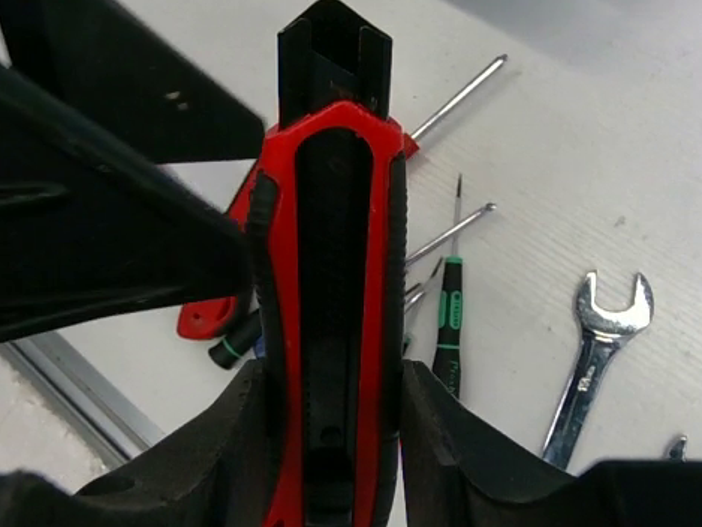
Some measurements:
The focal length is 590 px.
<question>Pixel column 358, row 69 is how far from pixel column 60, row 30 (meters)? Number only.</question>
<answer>0.124</answer>
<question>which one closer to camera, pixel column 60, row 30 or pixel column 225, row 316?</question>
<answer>pixel column 60, row 30</answer>
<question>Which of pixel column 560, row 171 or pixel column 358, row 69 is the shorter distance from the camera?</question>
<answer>pixel column 358, row 69</answer>
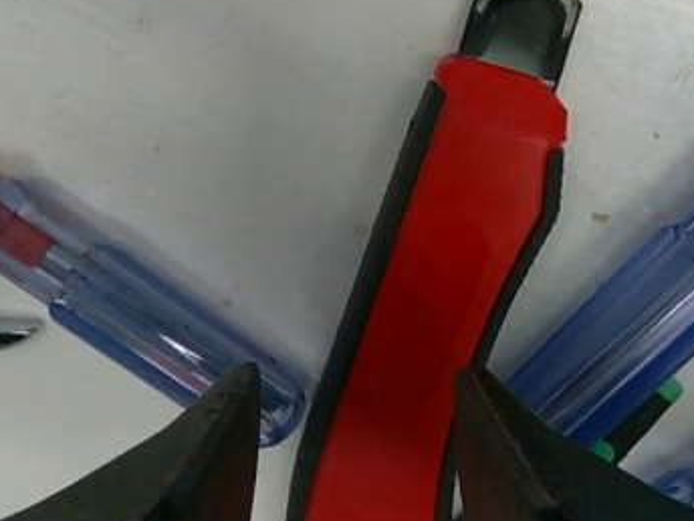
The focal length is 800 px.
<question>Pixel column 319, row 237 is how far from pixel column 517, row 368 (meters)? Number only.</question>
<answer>0.053</answer>
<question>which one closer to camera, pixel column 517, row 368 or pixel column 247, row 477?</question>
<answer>pixel column 247, row 477</answer>
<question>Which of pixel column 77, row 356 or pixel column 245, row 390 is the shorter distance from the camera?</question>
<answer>pixel column 245, row 390</answer>
